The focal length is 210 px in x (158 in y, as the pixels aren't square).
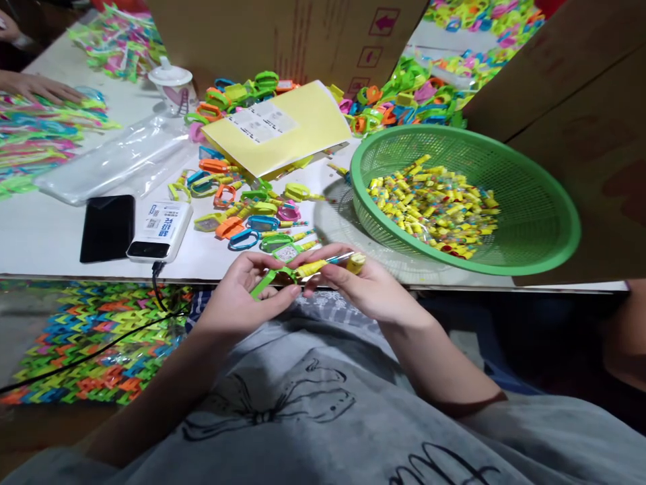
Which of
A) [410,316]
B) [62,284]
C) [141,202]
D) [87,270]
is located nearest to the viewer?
[410,316]

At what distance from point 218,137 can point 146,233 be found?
13.63 inches

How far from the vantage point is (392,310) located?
20.7 cm

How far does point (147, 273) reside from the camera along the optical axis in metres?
0.313

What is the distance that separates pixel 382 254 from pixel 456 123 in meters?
0.518

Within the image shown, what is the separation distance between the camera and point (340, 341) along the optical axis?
14.80 inches

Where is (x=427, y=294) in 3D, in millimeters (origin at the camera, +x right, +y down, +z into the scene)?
(448, 303, 1015)

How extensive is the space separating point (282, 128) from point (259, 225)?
29.7cm

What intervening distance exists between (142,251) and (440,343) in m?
0.420

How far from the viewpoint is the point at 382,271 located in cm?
20.8

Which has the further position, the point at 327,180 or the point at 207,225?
the point at 327,180

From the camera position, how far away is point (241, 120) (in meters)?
0.440

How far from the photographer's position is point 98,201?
0.341m

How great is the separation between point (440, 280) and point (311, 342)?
0.946ft

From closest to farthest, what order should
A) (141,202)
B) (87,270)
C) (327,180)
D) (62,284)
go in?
(87,270)
(141,202)
(327,180)
(62,284)

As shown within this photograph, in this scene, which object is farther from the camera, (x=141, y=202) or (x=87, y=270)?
(x=141, y=202)

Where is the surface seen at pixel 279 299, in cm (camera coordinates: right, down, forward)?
(-3.7, 6.3, 17.4)

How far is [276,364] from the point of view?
28.1cm

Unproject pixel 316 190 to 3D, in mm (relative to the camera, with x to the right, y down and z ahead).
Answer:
(-17, -150, 459)

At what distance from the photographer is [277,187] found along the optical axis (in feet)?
1.461

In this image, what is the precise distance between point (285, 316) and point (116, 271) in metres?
0.314

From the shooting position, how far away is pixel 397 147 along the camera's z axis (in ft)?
1.727
